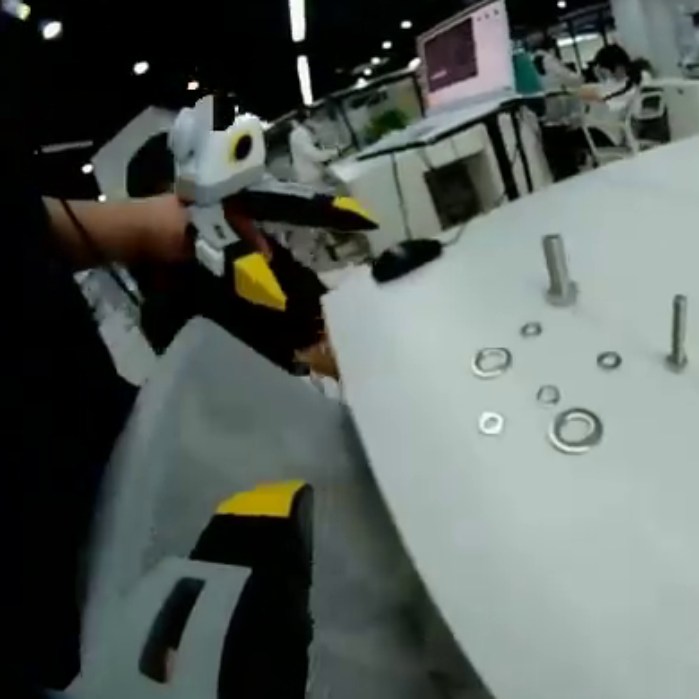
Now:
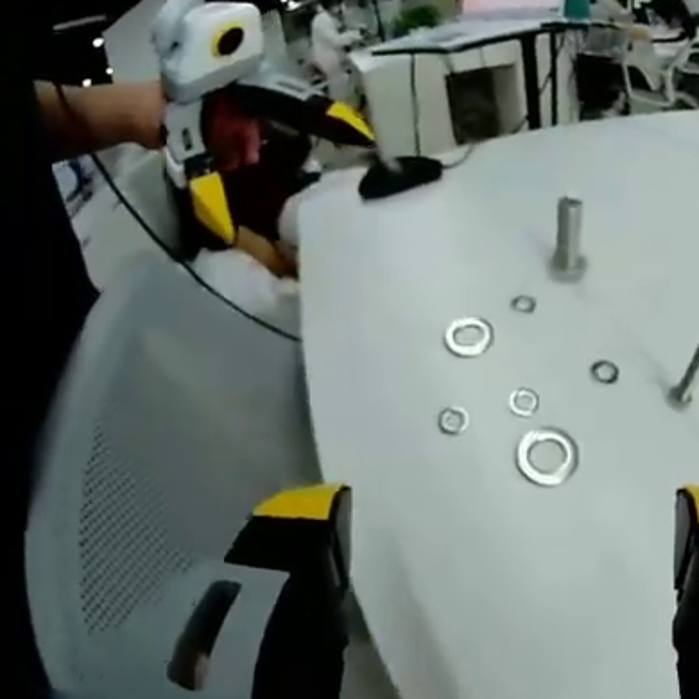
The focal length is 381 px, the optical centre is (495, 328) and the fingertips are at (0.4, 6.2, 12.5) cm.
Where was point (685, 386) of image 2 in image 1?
[677, 349]
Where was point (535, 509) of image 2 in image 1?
[570, 476]
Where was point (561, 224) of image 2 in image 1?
[549, 258]
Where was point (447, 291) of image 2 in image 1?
[465, 334]
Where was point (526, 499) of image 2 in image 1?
[561, 468]
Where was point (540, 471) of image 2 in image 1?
[570, 443]
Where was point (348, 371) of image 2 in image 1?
[392, 412]
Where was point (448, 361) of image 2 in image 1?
[477, 384]
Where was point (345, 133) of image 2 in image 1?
[353, 221]
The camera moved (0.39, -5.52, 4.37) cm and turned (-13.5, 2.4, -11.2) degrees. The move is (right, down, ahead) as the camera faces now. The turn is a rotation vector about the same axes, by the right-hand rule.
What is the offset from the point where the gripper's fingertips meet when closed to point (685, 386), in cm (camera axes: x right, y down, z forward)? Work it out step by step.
Same point in image 1: (677, 349)
Lens distortion: noticeable, but triangulation still works here
With the camera's turn undone = (677, 349) rotated by (13.5, -2.4, 11.2) degrees = (660, 293)
Parallax in y = 293 - 386 = -93 px
Pixels from centre = 293 - 328 = -35 px
Depth = (focal length × move down - pixels from centre × move ahead) / parallax = (381 × (-5.52) - (-35) × 4.37) / (-93) = (-2103.12 - (-152.95)) / (-93) = -1950.17 / (-93) = 21.0 cm
Right of the camera ≈ 11.6 cm
Down from the camera ≈ 3.5 cm
From the fingertips = (right, down, depth) - fingertips = (11.6, 3.5, 21.0) - (0.4, 6.2, 12.5) = (11.2, -2.7, 8.5) cm
Would closing now pinch that exact spot? no
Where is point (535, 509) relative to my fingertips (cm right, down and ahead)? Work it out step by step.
Same point in image 1: (570, 476)
Lens distortion: noticeable, but triangulation still works here
With the camera's turn undone = (570, 476) rotated by (13.5, -2.4, 11.2) degrees = (530, 389)
Parallax in y = 389 - 509 = -120 px
Pixels from centre = 389 - 328 = 61 px
Depth = (focal length × move down - pixels from centre × move ahead) / parallax = (381 × (-5.52) - 61 × 4.37) / (-120) = (-2103.12 - 266.57) / (-120) = -2369.69 / (-120) = 19.7 cm
Right of the camera ≈ 2.3 cm
Down from the camera ≈ 10.2 cm
From the fingertips = (right, down, depth) - fingertips = (2.3, 10.2, 19.7) - (0.4, 6.2, 12.5) = (1.9, 4.0, 7.2) cm
Would closing now pinch that exact spot? no
